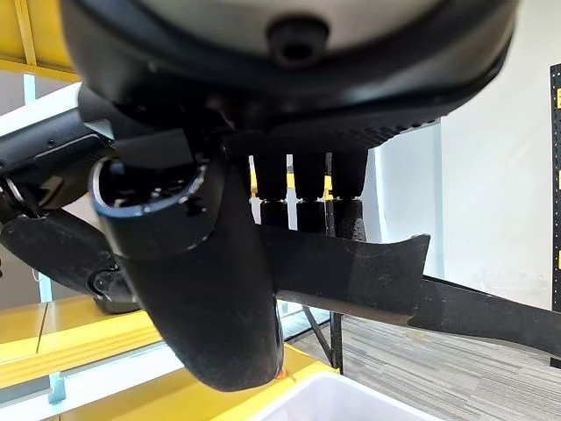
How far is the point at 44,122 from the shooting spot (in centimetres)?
15.4

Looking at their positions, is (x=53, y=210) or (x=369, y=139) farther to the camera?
(x=53, y=210)

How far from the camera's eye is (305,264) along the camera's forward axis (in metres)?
0.091

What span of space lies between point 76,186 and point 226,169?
0.147 m

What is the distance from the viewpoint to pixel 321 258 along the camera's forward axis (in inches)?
3.61

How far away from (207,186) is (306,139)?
2.9 cm

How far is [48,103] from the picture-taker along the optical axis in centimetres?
15.7

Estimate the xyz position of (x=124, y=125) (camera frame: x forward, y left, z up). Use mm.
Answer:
(61, 36, 22)

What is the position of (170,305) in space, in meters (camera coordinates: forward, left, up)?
(0.071, 0.030, -0.023)

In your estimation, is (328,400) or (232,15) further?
(328,400)

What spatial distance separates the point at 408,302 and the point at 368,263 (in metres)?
0.019

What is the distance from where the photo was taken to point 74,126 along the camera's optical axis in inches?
6.06

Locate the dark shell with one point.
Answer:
[351, 272]

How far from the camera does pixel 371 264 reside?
3.70 inches

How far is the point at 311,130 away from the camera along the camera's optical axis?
0.062m

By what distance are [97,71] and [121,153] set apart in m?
0.018

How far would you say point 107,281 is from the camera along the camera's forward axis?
0.180 m

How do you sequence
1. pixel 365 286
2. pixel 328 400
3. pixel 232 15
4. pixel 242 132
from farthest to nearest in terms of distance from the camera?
pixel 328 400 > pixel 365 286 > pixel 242 132 > pixel 232 15
